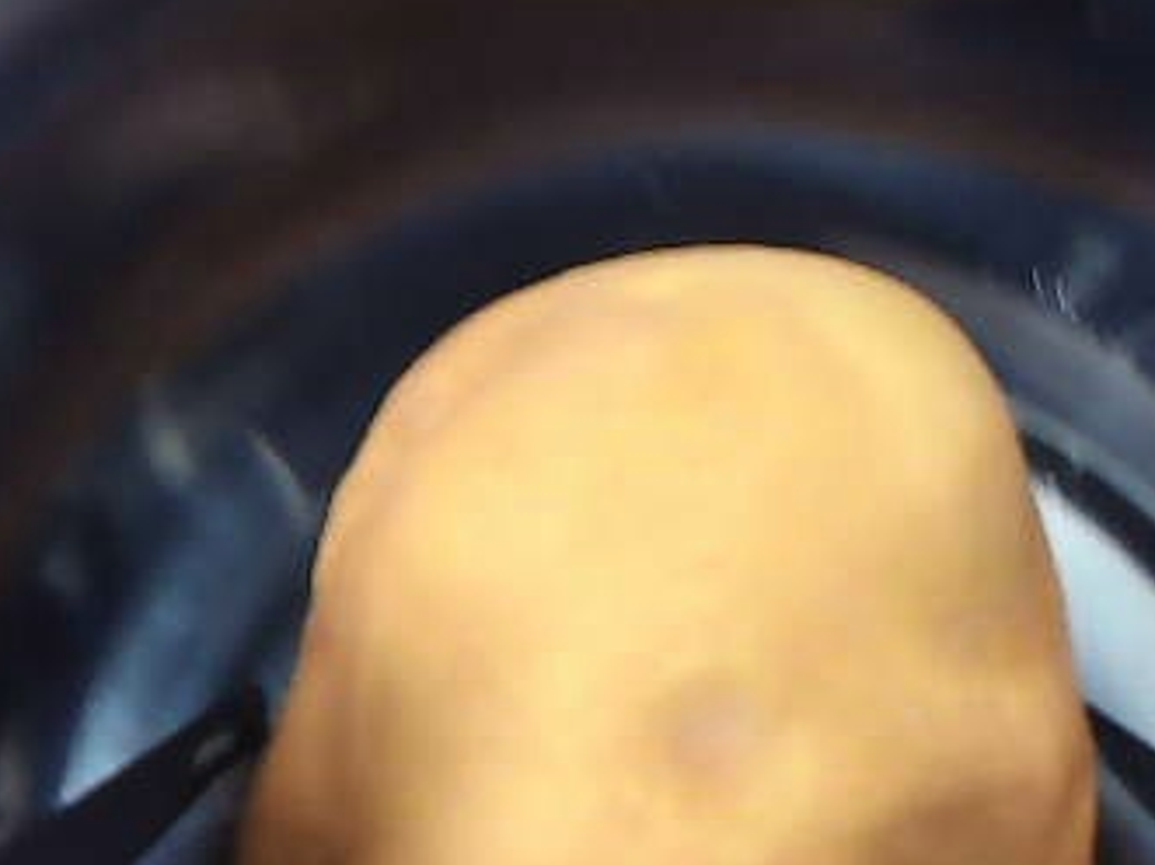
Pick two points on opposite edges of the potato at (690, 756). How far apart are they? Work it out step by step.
True size ≈ 5.5 cm
Opposite edges: (266, 756), (1093, 756)
Size in pixels = 1093 - 266 = 827 px
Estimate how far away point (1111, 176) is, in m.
0.161
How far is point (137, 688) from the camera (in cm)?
18.5
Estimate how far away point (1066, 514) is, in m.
0.197
